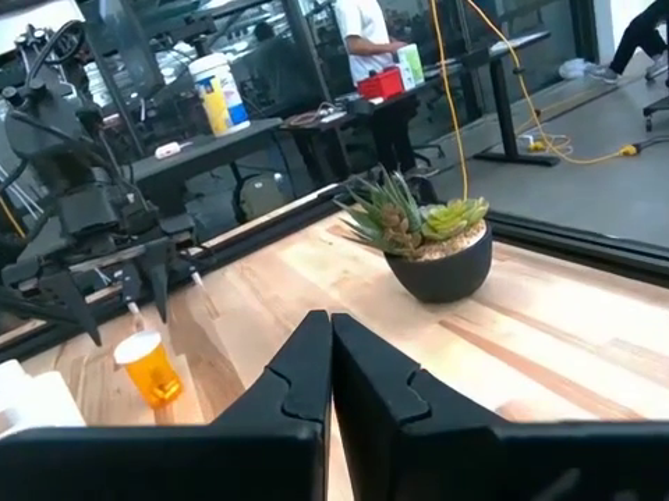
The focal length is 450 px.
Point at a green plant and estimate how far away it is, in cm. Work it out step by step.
Location: (449, 217)
Edge pixels: (423, 227), (487, 211)
Apparent span = √((487 − 423)² + (227 − 211)²) = 66 px
Actual span ≈ 5.8 cm
Depth = focal length × actual span ÷ apparent span = 450 × 5.8 ÷ 66 = 39.5 cm
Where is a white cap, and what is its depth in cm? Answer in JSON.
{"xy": [7, 375], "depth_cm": 47.8}
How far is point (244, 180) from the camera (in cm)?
337.3
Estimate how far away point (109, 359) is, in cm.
58.2
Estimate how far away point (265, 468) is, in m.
0.035
